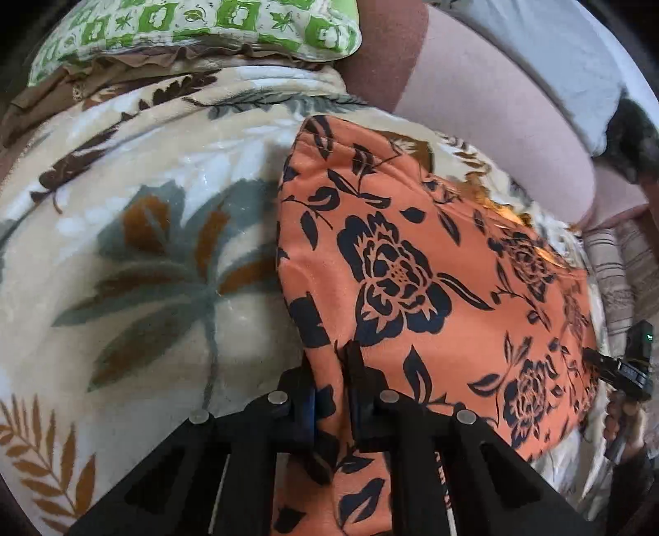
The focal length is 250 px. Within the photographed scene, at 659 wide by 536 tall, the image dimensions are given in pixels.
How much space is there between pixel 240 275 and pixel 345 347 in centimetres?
6.8

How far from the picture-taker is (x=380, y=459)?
0.325ft

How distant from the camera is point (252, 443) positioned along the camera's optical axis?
0.189 ft

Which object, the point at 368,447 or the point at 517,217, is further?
the point at 517,217

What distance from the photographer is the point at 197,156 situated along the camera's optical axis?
0.146 m

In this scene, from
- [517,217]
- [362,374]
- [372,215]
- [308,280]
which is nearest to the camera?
[362,374]

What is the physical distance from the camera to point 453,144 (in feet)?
0.978

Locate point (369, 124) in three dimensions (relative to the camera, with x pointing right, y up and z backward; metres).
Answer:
(0.046, 0.177, -0.240)

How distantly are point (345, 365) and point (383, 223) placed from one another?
0.099m

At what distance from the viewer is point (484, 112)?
280 mm

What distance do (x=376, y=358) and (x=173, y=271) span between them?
11.8 cm

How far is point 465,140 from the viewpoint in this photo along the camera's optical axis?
327mm

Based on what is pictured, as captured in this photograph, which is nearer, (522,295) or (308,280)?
(308,280)

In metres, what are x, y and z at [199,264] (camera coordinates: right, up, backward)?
(-0.071, 0.011, -0.126)

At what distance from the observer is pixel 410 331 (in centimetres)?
13.9

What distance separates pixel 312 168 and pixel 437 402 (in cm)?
16.1

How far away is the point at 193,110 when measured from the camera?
15.4cm

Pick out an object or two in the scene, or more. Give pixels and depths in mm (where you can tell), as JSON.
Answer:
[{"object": "cream leaf-print blanket", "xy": [144, 256], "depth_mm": 115}, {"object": "grey cushion", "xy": [547, 49]}, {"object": "green checked pillow", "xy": [197, 29]}]
